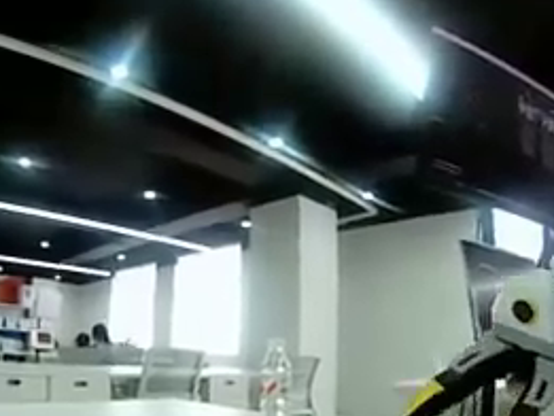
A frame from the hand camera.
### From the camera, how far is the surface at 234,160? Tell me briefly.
Looks like 434cm.

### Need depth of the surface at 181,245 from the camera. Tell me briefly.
Close to 601cm.

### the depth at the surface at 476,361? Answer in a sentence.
It's about 36cm away.

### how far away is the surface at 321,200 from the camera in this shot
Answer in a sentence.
It's 505cm away.

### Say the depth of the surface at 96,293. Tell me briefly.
Roughly 578cm.

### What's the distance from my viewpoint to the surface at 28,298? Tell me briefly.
521cm.

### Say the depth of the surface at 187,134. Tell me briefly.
About 389cm from the camera.

